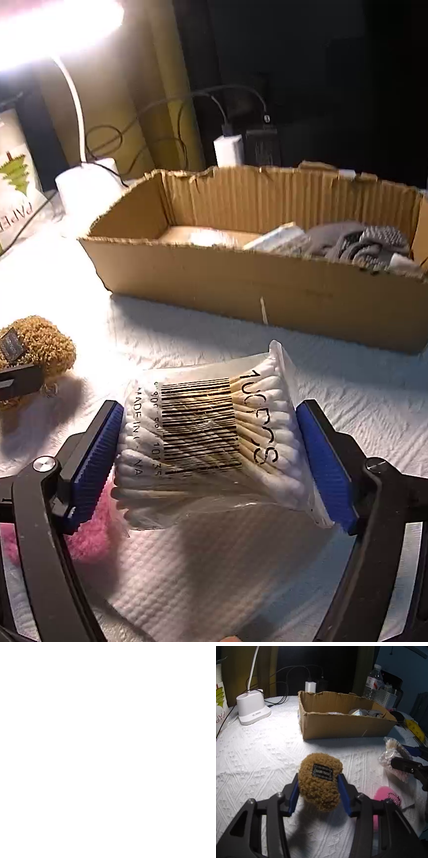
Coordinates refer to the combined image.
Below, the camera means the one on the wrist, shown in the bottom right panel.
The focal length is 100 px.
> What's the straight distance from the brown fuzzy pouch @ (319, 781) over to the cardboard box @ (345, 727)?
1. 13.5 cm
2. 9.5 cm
1
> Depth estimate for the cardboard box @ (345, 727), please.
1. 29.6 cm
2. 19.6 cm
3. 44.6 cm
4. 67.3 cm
2
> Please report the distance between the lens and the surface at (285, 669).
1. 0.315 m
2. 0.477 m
2
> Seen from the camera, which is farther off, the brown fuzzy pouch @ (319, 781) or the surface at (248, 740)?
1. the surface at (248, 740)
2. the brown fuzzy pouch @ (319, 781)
1
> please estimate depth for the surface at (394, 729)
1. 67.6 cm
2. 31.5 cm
2
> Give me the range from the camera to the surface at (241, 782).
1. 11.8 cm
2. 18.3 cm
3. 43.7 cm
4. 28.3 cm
1
